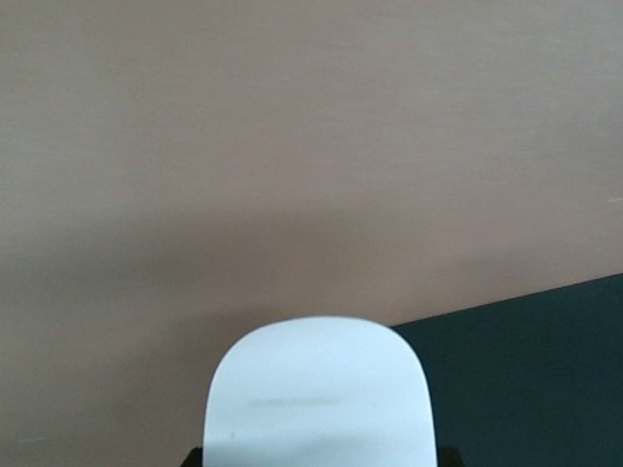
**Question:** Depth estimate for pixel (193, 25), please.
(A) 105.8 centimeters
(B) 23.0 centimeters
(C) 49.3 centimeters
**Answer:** B

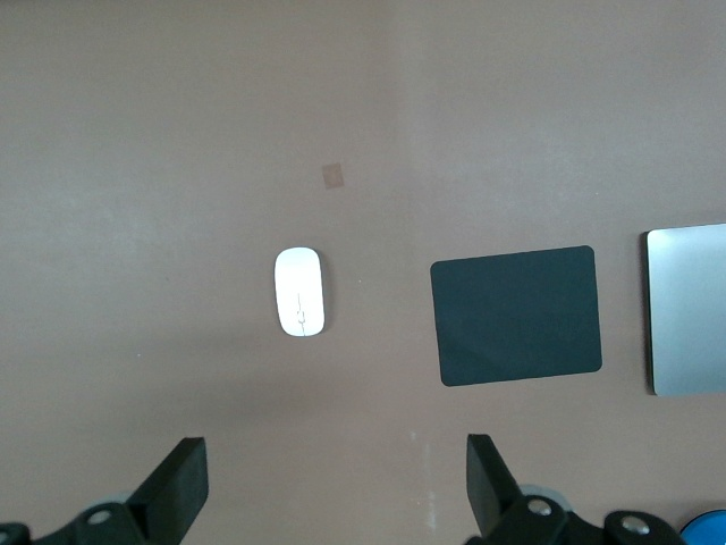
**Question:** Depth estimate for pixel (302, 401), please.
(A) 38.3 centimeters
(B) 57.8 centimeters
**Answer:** B

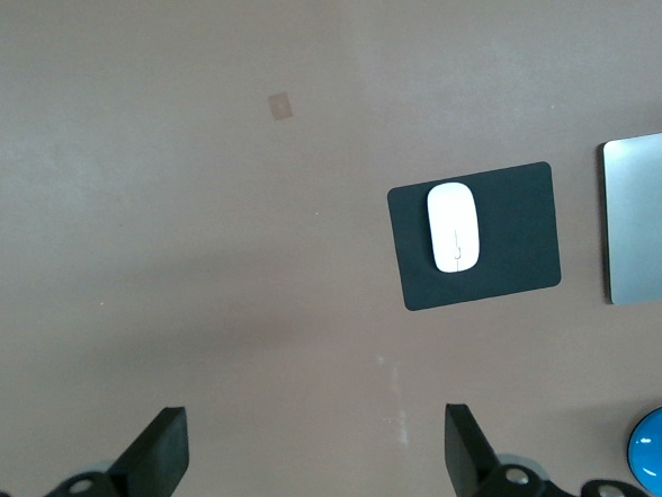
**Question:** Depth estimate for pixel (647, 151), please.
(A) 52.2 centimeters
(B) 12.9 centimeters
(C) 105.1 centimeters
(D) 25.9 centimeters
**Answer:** A

